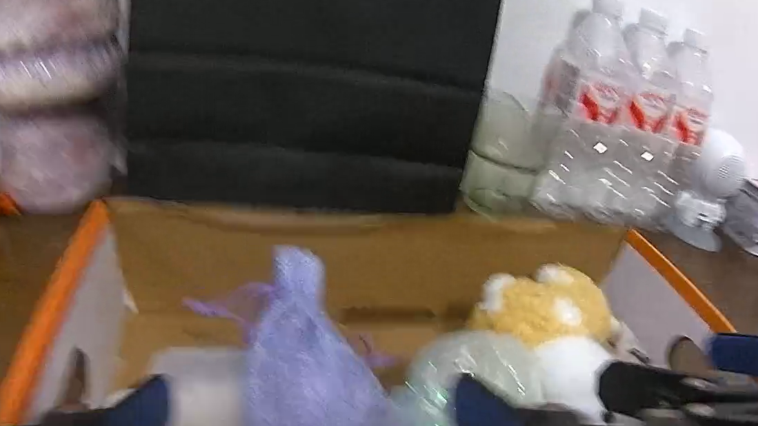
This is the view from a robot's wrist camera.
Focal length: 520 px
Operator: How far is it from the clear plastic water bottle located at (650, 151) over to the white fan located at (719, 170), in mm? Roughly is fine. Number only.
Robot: 99
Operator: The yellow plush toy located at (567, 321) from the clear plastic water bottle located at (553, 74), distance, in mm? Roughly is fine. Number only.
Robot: 313
